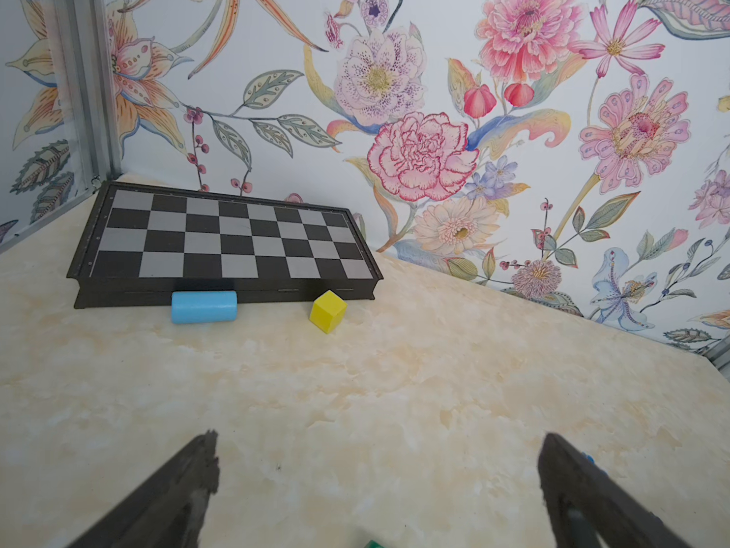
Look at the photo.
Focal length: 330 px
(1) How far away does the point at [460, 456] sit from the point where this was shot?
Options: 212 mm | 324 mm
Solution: 324 mm
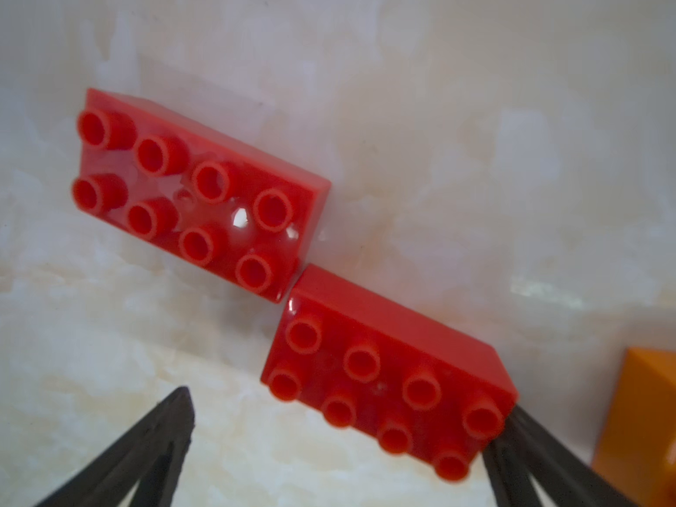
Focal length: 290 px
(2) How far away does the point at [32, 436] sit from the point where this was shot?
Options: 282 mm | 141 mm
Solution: 141 mm
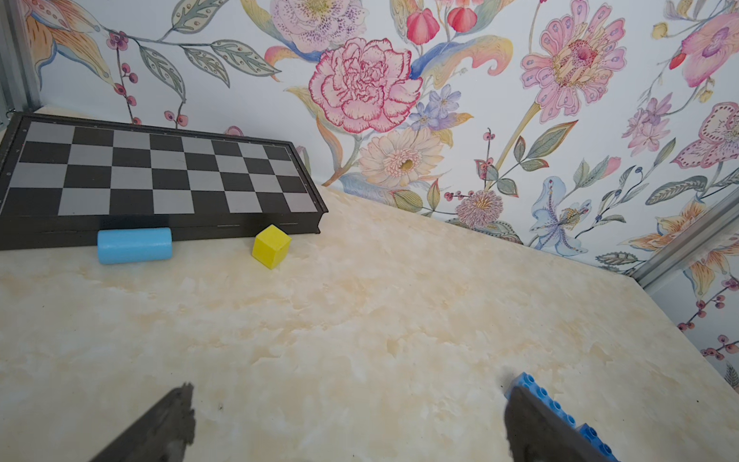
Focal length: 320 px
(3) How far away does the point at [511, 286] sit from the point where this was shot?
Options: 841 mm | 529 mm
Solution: 529 mm
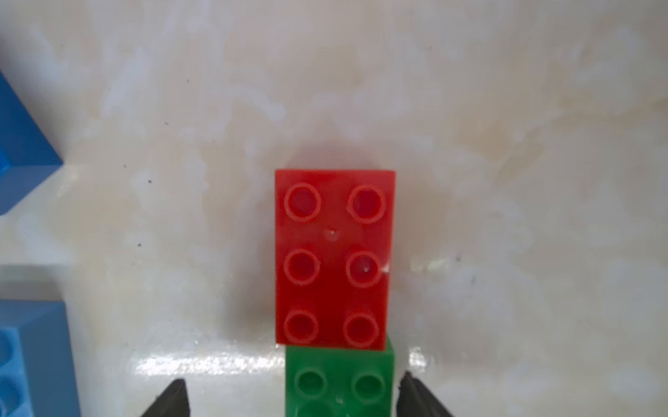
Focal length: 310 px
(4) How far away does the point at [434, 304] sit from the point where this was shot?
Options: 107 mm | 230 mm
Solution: 107 mm
